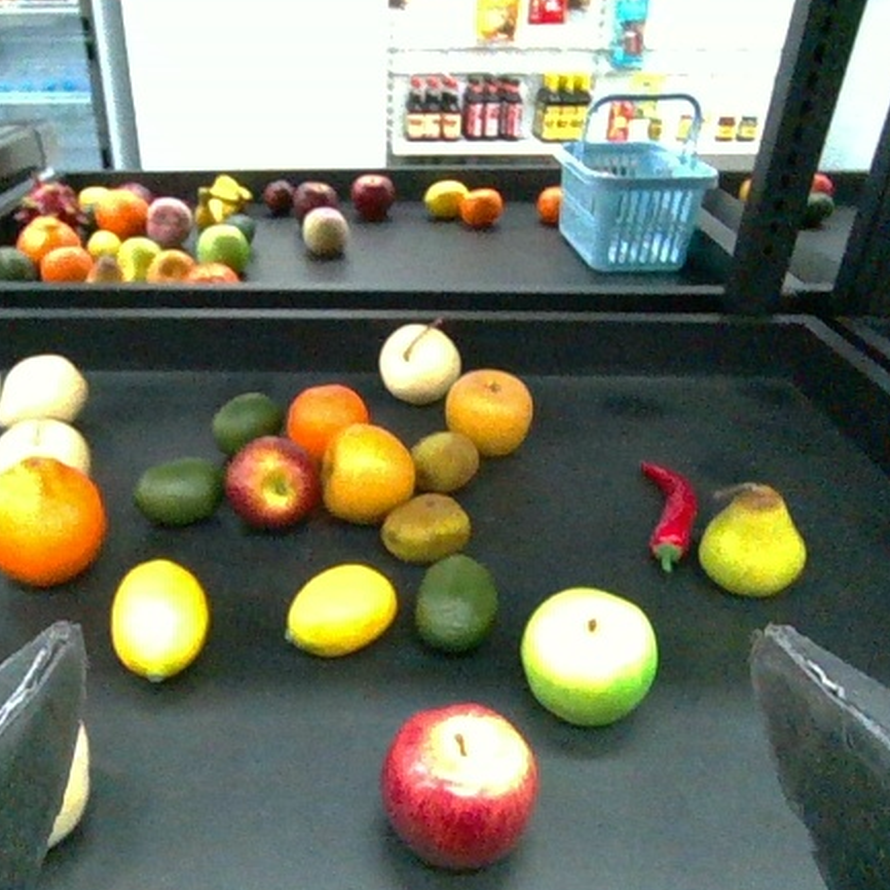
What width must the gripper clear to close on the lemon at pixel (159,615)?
71 mm
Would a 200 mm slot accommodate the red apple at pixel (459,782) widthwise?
yes
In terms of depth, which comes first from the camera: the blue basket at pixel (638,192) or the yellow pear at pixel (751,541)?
the yellow pear
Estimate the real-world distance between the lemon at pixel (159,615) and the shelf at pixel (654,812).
348 mm
